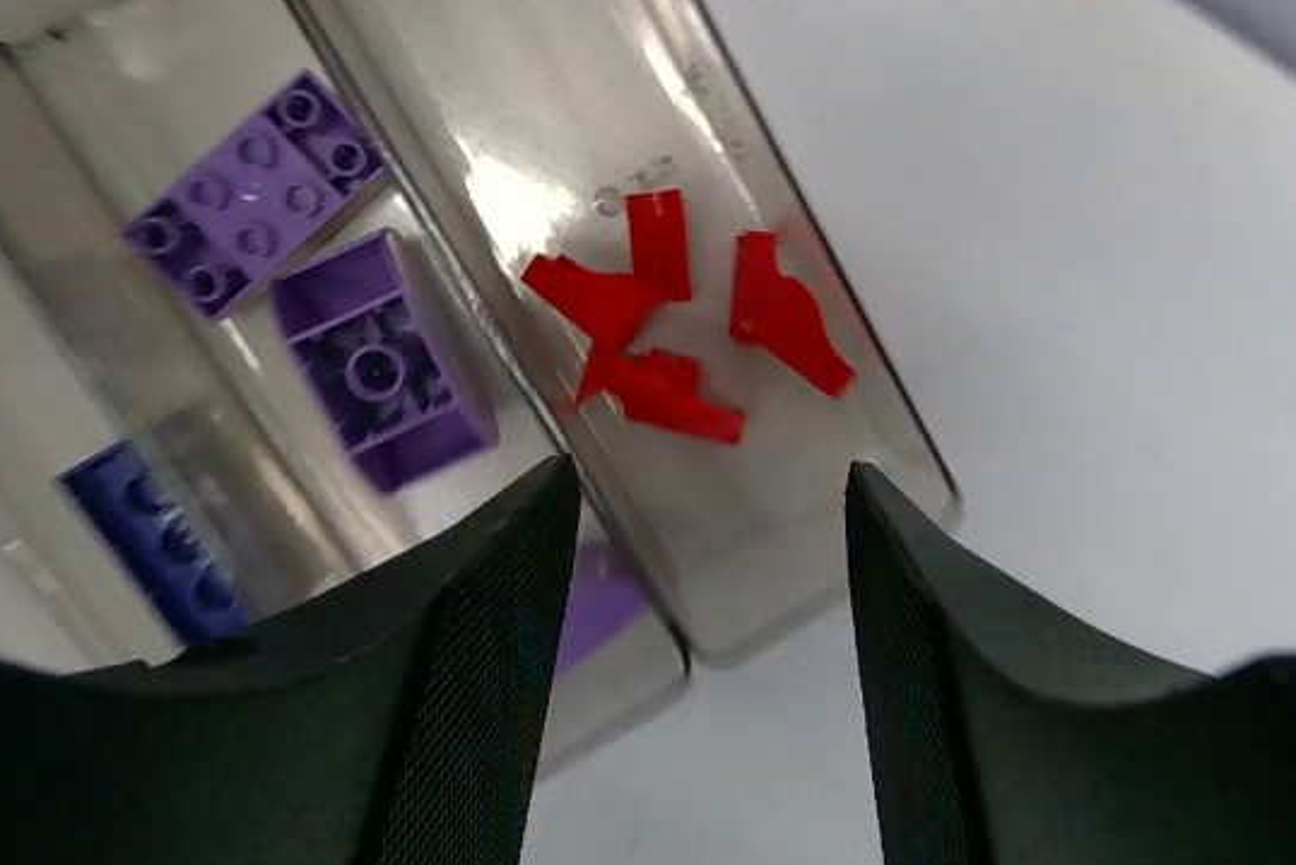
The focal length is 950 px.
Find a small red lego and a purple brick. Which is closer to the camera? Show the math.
Small red lego: at (774, 314), depth ≈ 26.4 cm
Purple brick: at (254, 201), depth ≈ 23.6 cm
Depths: 23.6 < 26.4
Closer: purple brick
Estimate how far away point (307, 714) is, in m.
0.060
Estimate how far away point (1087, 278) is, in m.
0.292
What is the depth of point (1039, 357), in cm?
29.4
